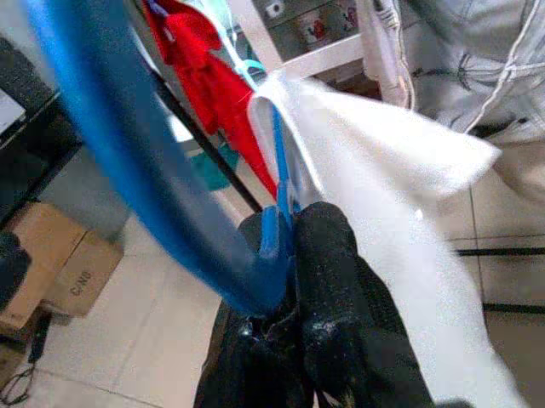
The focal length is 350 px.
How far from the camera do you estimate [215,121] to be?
1.799 feet

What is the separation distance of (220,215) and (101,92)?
0.027 metres

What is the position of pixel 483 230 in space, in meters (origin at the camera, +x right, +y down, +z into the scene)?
(0.515, 0.077, 0.839)

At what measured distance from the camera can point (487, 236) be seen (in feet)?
2.742

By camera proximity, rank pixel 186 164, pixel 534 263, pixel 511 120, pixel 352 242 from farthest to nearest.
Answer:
pixel 534 263 → pixel 511 120 → pixel 352 242 → pixel 186 164

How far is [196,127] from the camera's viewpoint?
669 mm

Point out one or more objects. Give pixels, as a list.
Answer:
- blue hanger (137, 162)

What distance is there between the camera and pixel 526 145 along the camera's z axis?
0.326 m

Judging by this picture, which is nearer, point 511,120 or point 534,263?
point 511,120

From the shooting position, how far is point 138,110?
0.150ft

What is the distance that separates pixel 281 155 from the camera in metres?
0.112

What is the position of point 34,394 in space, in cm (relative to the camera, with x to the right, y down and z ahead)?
(-67.2, 55.2, 97.1)

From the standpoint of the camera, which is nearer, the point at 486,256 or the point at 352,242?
the point at 352,242

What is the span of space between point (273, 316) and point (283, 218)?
0.089ft

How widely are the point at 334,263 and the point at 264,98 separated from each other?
0.081 m

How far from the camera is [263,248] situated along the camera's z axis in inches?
2.61

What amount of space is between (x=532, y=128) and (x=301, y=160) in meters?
0.293

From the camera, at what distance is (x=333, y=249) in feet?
0.227
